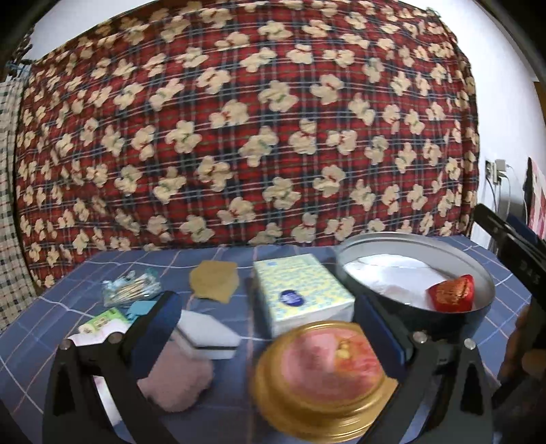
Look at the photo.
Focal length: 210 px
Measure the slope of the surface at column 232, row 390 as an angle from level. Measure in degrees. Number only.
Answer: 0
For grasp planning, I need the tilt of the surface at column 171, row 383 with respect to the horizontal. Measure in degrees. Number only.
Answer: 10
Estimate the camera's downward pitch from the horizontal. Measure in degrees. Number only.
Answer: 16
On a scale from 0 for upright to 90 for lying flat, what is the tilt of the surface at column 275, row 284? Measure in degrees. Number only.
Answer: 85
